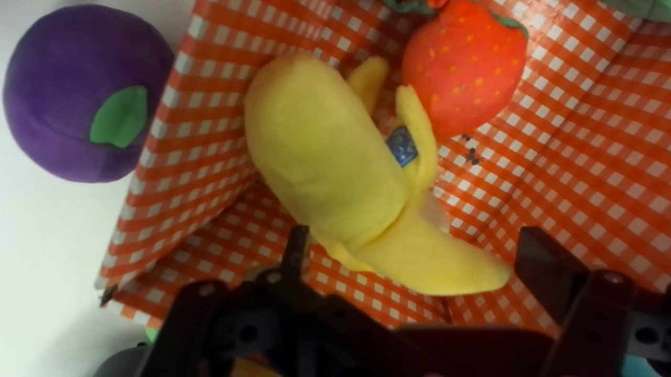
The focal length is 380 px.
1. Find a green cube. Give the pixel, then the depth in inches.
no green cube in view
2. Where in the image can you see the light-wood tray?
not in view
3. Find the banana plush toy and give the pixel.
column 325, row 151
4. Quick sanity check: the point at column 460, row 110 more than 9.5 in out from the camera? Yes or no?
no
